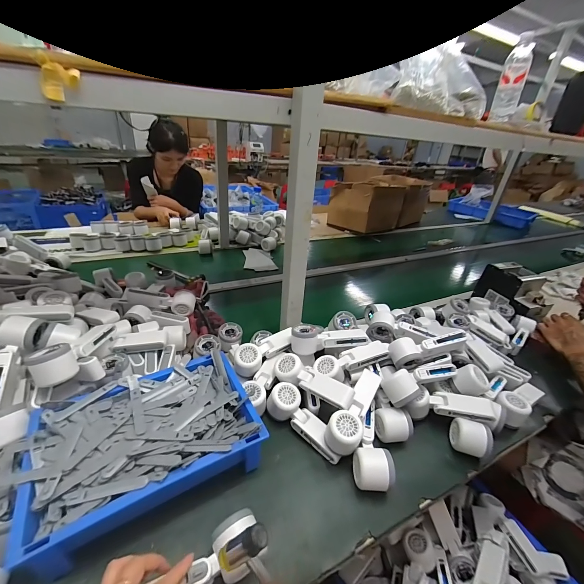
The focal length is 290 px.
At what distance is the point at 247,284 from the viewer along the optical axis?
1.021 metres

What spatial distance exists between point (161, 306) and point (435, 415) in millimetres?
696

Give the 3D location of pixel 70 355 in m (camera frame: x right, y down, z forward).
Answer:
(-0.379, 0.108, 0.489)

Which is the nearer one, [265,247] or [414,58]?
[414,58]

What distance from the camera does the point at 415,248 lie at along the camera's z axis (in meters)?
1.556

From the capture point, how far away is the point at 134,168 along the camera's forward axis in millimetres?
1471

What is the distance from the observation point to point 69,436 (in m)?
0.415

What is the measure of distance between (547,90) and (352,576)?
266.5 centimetres

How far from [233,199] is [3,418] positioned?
5.018ft

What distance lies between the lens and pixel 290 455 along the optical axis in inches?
19.39

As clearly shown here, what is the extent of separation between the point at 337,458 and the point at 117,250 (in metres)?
1.128

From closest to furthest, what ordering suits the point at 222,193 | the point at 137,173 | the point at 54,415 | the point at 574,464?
the point at 54,415 → the point at 574,464 → the point at 222,193 → the point at 137,173

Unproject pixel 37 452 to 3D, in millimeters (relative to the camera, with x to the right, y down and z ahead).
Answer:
(-348, 220, 392)

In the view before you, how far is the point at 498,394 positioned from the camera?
609 mm

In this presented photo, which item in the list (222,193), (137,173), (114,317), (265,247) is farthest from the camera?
(137,173)

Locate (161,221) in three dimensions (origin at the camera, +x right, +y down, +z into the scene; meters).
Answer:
(-0.652, -0.355, 1.428)

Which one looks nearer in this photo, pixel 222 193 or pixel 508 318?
pixel 508 318

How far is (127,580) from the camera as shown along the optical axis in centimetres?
29.9

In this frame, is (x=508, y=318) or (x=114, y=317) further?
(x=508, y=318)

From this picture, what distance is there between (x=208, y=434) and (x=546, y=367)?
36.34 inches

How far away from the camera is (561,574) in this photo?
2.137ft

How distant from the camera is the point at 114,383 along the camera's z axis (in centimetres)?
49.4

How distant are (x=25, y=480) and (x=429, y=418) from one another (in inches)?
25.60
